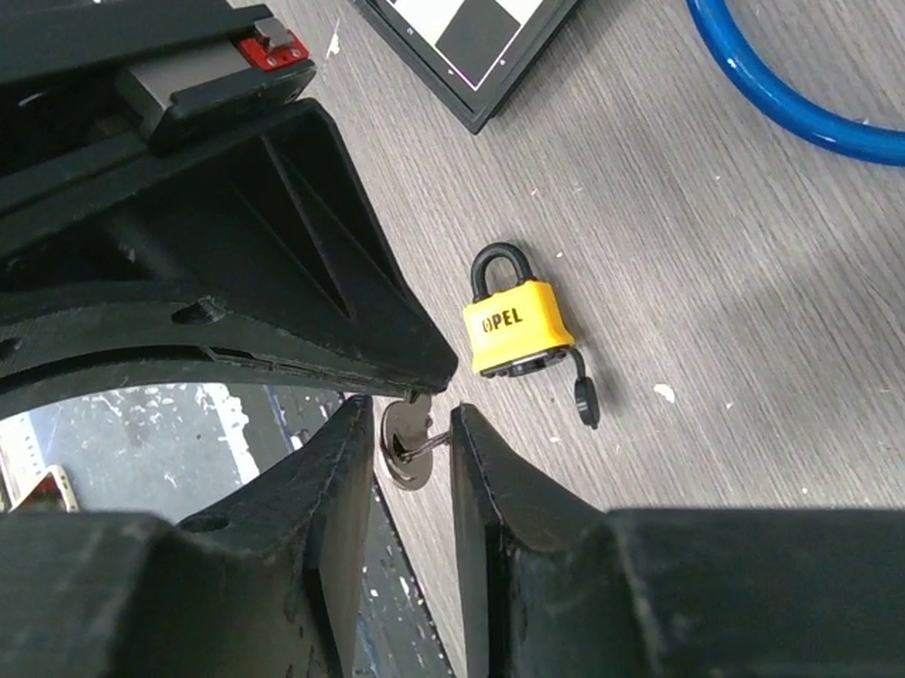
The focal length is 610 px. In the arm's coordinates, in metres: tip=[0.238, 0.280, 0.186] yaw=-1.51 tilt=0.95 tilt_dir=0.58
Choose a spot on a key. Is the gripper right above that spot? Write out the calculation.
Key: at (403, 452)
Where the gripper would land: (625, 348)
Error right in the image ~ -0.005 m
Error up in the image ~ -0.013 m
Image right, in the arm's axes = (cos(yaw), sin(yaw)) = (cos(-1.51), sin(-1.51)) = (0.061, -0.998)
Image up, in the arm's axes = (-sin(yaw), cos(yaw)) = (0.998, 0.061)
Move = error right * image right + error up * image up = -0.005 * (0.061, -0.998) + (-0.013) * (0.998, 0.061) = (-0.013, 0.004) m
Goal = tip + move = (0.238, 0.280) + (-0.013, 0.004) = (0.225, 0.284) m
Length of the move = sqrt((-0.013)**2 + 0.004**2) = 0.014 m
Lined up (within 0.02 m)? 0.014 < 0.02, so yes
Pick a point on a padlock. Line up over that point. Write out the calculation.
Padlock: at (514, 329)
Where the gripper would land: (625, 348)
Error right in the image ~ -0.047 m
Error up in the image ~ 0.008 m
Image right, in the arm's axes = (cos(yaw), sin(yaw)) = (cos(-1.51), sin(-1.51)) = (0.061, -0.998)
Image up, in the arm's axes = (-sin(yaw), cos(yaw)) = (0.998, 0.061)
Move = error right * image right + error up * image up = -0.047 * (0.061, -0.998) + 0.008 * (0.998, 0.061) = (0.005, 0.047) m
Goal = tip + move = (0.238, 0.280) + (0.005, 0.047) = (0.243, 0.327) m
Length of the move = sqrt(0.005**2 + 0.047**2) = 0.047 m
Lined up before moving (within 0.02 m)? 0.047 >= 0.02, so no
